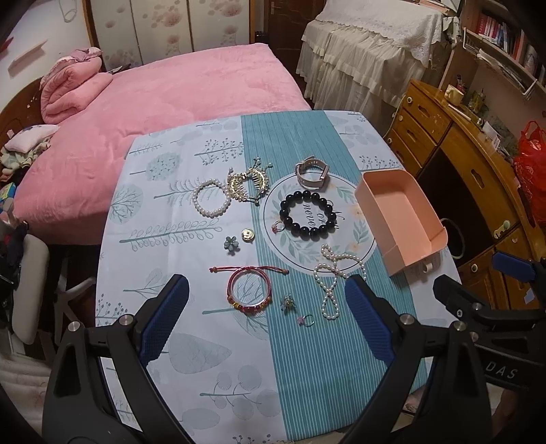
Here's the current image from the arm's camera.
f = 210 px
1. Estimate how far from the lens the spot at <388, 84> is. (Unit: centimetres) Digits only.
86.4
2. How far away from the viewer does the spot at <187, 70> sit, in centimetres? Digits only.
109.5
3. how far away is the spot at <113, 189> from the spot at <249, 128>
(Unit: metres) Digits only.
0.504
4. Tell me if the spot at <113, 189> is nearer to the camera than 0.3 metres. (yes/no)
No.
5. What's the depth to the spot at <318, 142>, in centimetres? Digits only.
44.4
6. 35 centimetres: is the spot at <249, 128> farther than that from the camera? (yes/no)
Yes.
